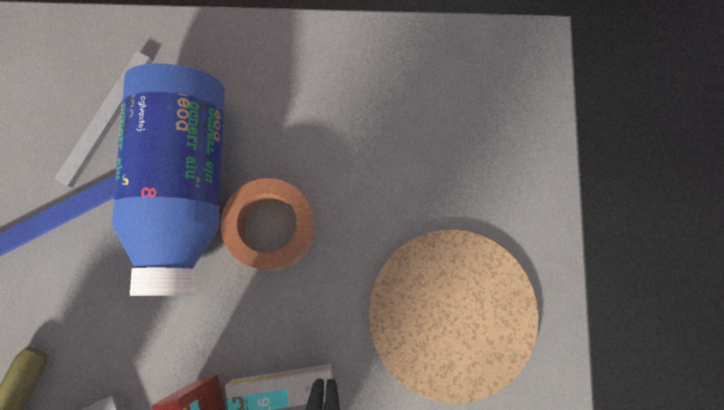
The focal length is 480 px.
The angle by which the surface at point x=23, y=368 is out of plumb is 90°.
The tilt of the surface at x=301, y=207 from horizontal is 0°.
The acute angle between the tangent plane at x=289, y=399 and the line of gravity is 90°.
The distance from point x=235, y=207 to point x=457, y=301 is 13.1 cm.
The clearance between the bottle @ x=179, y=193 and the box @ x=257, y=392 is 4.8 cm.
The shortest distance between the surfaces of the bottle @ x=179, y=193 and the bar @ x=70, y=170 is 1.7 cm.
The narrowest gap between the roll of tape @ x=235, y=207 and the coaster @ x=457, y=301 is 4.1 cm.
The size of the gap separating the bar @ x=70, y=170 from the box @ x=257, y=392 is 14.4 cm.
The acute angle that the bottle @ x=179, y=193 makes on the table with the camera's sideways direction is 90°.
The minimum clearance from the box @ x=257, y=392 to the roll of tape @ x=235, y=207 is 5.5 cm.
